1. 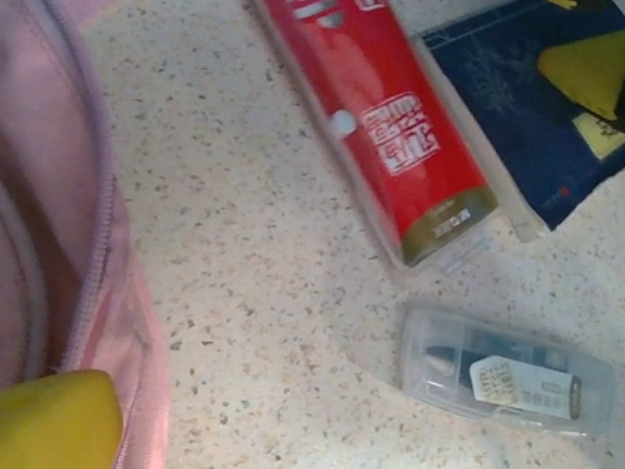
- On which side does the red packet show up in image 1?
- right
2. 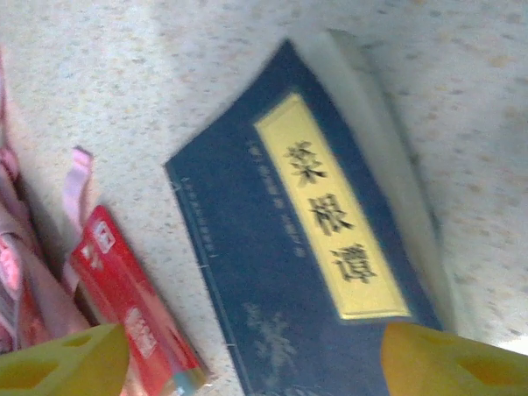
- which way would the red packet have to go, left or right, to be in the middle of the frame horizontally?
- right
